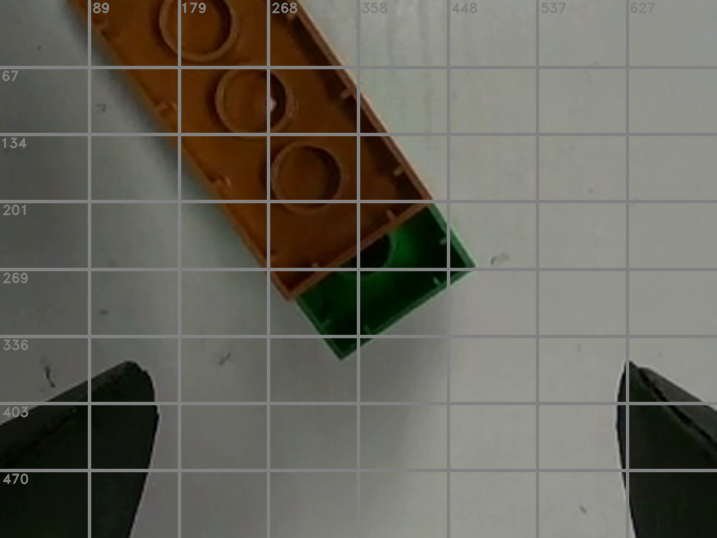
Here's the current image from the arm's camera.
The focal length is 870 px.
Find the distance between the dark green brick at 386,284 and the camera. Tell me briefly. Estimated at 16.4 cm.
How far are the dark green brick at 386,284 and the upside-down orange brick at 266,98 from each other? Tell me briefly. About 4.0 cm.
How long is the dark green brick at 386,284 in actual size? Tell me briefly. That's around 3.1 cm.
